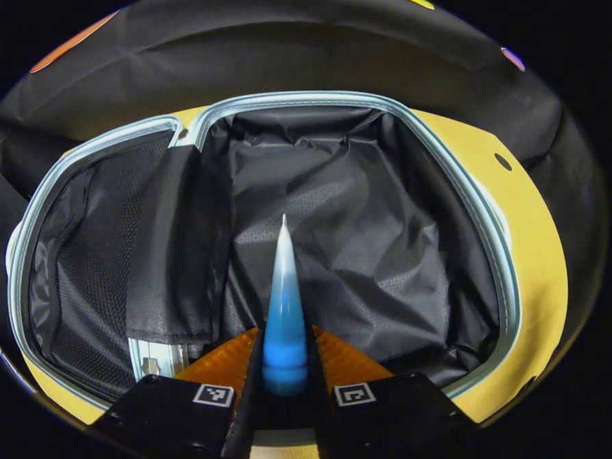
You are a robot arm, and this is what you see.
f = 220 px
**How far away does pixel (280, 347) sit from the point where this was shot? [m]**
That's 0.103 meters.

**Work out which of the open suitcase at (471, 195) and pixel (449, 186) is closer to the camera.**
That's the open suitcase at (471, 195).

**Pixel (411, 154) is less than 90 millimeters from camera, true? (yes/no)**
No.

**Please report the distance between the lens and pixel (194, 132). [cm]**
Its depth is about 15.7 centimeters.

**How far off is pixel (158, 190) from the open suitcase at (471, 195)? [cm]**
24.2 centimeters or so.

